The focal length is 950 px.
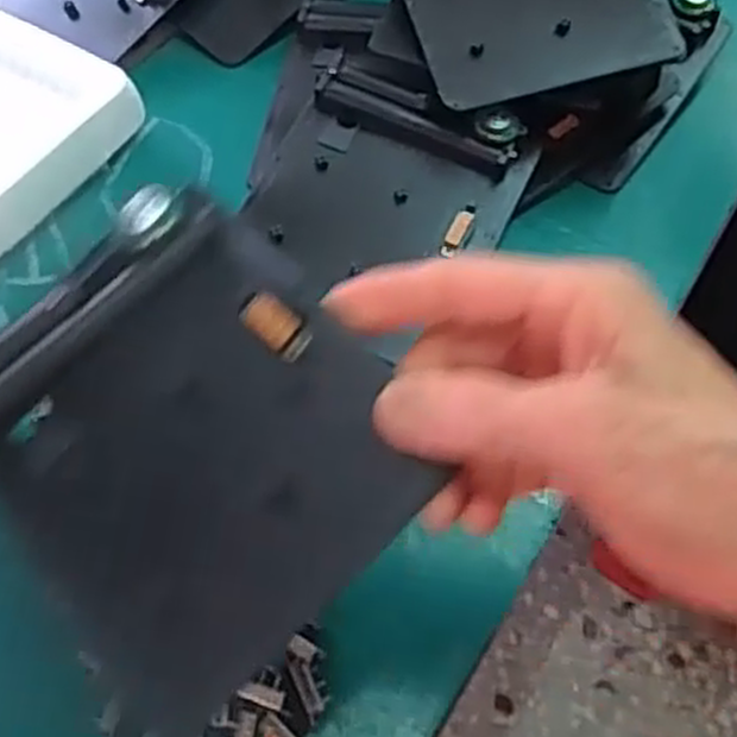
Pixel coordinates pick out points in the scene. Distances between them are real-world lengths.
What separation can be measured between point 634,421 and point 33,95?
13.66 inches

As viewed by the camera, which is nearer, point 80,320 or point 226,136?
point 80,320

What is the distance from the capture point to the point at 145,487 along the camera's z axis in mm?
276

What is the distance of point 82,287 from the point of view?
292 mm

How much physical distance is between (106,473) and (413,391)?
92 mm

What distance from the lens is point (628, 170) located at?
46.6cm

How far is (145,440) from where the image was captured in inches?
11.07

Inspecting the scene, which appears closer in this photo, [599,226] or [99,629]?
[99,629]

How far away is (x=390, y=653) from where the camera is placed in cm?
34.3

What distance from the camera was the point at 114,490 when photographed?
0.28 m

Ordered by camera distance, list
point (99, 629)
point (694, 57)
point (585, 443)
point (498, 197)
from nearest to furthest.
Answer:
point (585, 443)
point (99, 629)
point (498, 197)
point (694, 57)

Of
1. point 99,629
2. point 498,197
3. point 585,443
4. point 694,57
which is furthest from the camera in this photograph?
point 694,57

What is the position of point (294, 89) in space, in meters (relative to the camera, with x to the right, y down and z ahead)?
(-0.039, -0.145, 0.475)

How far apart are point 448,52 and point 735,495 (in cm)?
26.4

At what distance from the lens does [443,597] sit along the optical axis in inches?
13.99

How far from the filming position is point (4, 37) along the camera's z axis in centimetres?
46.8

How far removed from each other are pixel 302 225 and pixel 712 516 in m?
0.24

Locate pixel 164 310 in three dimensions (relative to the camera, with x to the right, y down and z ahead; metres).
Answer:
(-0.063, -0.019, 0.291)

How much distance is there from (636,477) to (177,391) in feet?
0.43

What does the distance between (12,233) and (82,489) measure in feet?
0.56

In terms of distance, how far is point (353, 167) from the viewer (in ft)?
1.43

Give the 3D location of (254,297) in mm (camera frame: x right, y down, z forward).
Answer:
(-35, -22, 289)

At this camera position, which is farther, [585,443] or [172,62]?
[172,62]
